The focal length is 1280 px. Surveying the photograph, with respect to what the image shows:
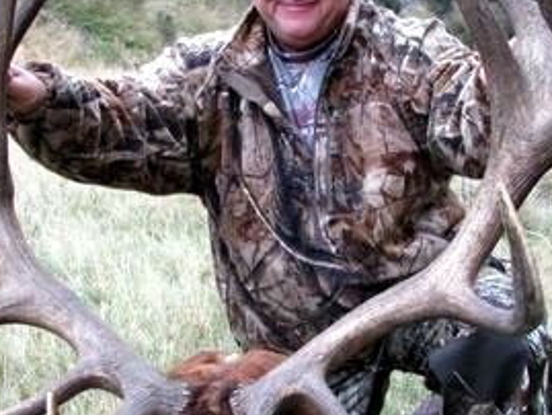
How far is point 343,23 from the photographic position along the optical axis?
4.52m

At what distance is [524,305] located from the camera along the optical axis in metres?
3.15

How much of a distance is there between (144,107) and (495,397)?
1.59m

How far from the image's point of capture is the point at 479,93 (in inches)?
164

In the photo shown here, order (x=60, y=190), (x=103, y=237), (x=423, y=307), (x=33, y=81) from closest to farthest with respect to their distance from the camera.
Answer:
(x=423, y=307) → (x=33, y=81) → (x=103, y=237) → (x=60, y=190)

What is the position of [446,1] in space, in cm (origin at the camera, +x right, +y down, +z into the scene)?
(441, -533, 3329)

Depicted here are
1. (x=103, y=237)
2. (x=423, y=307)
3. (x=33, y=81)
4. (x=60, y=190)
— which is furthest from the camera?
(x=60, y=190)

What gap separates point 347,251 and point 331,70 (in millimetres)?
638

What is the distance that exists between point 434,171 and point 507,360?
88 cm

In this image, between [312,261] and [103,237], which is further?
[103,237]

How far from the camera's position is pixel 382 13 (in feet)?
15.2

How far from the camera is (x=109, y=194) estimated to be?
10965mm

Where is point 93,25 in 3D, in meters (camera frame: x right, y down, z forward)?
(-3.76, -3.74, 26.83)

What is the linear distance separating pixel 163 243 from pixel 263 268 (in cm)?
435

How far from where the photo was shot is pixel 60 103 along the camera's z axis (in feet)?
14.0

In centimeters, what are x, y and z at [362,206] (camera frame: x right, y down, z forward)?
(30, 0, 448)

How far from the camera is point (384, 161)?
4.48 metres

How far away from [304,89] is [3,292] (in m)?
1.41

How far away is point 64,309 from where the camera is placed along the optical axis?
364 cm

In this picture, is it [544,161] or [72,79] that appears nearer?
[544,161]

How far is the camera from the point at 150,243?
8728 millimetres

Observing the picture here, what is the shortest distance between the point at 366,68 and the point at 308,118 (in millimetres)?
265

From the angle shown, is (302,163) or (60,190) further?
(60,190)
